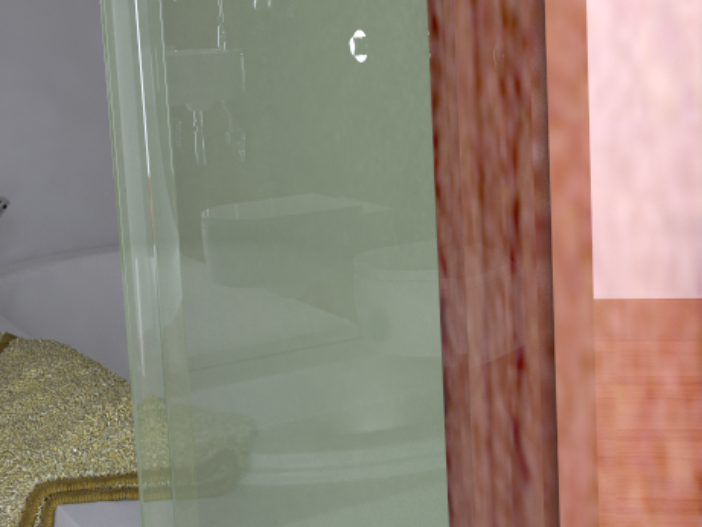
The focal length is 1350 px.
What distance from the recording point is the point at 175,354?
144cm

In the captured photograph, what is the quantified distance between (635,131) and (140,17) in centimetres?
94

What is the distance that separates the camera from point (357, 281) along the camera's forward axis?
1.05m

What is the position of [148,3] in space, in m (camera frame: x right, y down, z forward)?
(-0.21, -0.26, 1.36)

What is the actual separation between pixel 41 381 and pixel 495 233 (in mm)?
1528

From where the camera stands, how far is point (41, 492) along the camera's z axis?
1.72 metres

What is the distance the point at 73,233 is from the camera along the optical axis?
3268 mm

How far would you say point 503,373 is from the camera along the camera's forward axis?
2.14ft

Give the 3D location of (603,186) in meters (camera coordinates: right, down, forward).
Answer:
(0.10, -0.03, 0.55)

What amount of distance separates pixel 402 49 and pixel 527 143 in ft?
1.15

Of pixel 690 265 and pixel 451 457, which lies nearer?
pixel 690 265

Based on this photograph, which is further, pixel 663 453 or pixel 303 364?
pixel 303 364

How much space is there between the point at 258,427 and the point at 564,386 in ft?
2.35

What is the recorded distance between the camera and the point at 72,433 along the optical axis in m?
1.82

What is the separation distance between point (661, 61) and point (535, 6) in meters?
0.09

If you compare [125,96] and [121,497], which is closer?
[125,96]

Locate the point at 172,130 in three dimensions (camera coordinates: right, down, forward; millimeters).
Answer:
(-178, -134, 1354)

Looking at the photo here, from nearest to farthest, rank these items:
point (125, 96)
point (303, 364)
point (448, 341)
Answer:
point (448, 341), point (303, 364), point (125, 96)

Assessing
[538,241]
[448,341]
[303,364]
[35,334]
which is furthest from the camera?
[35,334]

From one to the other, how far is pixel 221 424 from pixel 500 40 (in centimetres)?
80

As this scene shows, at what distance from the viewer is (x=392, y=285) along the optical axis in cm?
100

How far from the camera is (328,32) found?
3.39 feet

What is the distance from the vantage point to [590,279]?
22.1 inches
